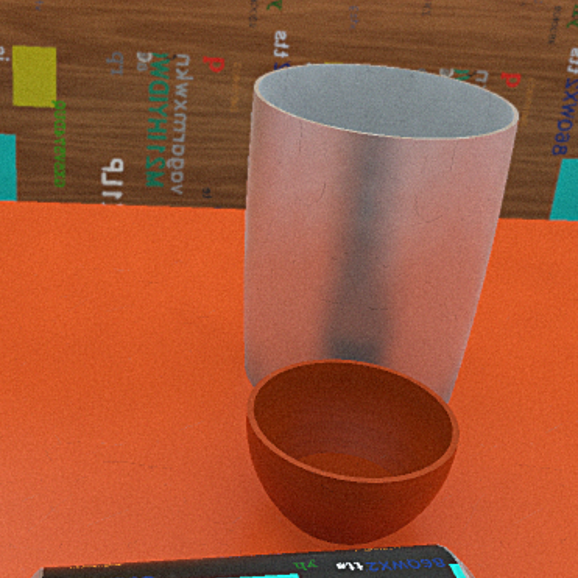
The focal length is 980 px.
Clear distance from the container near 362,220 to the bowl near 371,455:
7 mm
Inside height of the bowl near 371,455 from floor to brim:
37 mm
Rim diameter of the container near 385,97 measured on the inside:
111 mm
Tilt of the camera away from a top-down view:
63 degrees
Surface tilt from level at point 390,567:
10 degrees
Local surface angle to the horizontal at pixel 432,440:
76 degrees
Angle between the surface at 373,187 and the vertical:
1 degree
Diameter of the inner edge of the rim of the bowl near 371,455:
76 mm
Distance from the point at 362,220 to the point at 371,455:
100 mm
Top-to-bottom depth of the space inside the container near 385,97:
137 mm
